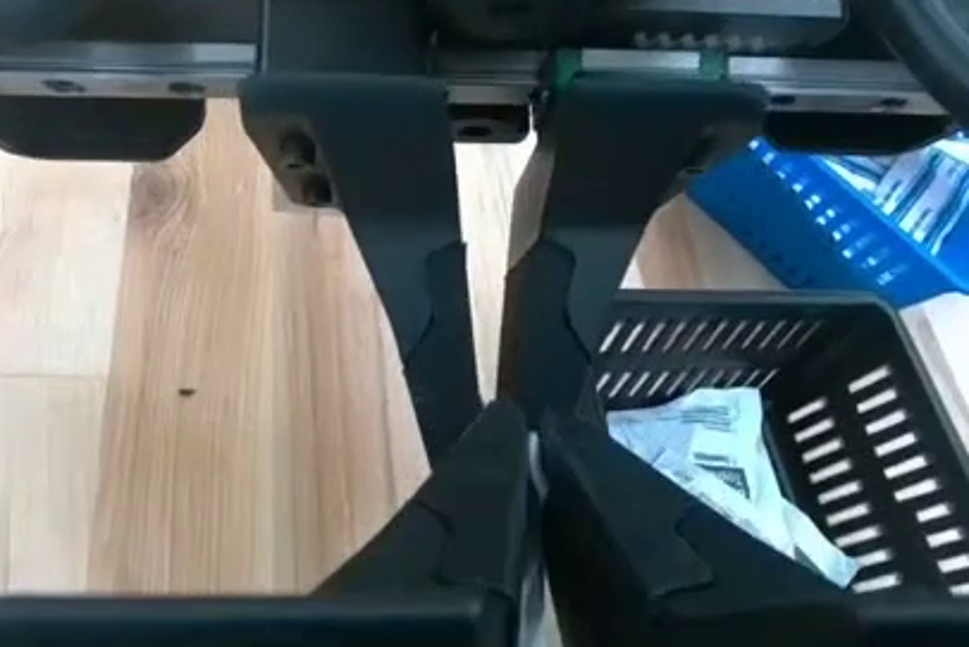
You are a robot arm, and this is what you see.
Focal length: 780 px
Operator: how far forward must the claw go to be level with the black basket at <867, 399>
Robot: 4.4 in.
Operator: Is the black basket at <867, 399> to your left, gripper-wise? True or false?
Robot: False.
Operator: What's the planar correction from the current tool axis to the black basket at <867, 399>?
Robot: 4.4 in right, 2.1 in down.
